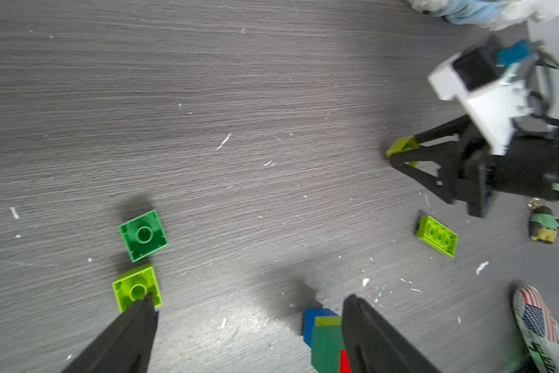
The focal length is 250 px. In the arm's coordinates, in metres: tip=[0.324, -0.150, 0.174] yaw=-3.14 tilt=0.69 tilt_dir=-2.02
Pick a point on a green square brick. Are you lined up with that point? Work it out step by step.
Green square brick: pixel (327, 340)
Where the gripper would land if lowered straight down: (188, 251)
Offset right in the image ≈ 0.112 m
Offset up in the image ≈ -0.067 m
Image right, in the arm's axes = (cos(yaw), sin(yaw)) = (cos(-3.14), sin(-3.14)) = (-1.000, -0.002)
Image up, in the arm's axes = (-sin(yaw), cos(yaw)) = (0.002, -1.000)
Move = offset right · image right + offset up · image up = 0.112 · (-1.000, -0.002) + (-0.067) · (0.002, -1.000) = (-0.112, 0.067) m
New position = tip + move = (0.324, -0.150) + (-0.112, 0.067) = (0.212, -0.083) m
Length of the move = √((-0.112)² + 0.067²) = 0.131 m
Lined up (within 0.02 m)? 0.131 ≥ 0.02, so no
